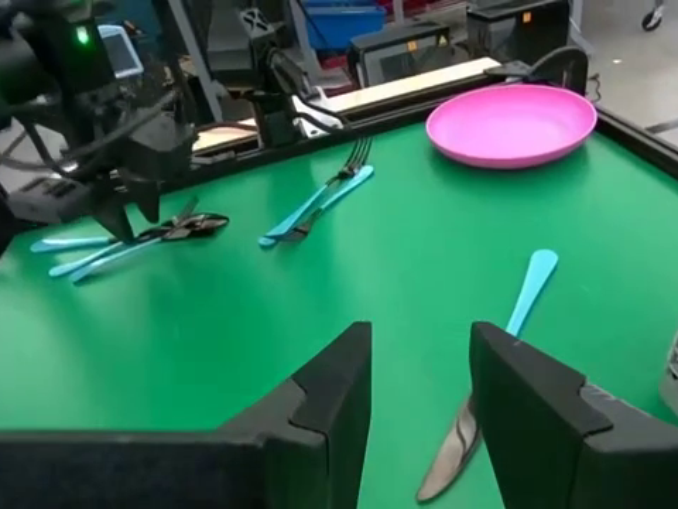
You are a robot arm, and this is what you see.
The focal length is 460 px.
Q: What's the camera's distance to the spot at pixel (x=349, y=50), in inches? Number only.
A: 91.3
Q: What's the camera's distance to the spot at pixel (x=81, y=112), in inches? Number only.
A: 15.1
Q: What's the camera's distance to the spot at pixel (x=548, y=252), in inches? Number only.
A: 14.9
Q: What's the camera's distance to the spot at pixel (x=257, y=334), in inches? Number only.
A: 15.2
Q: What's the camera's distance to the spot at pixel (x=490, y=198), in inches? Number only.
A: 18.2
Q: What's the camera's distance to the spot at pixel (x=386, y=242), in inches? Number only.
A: 17.5
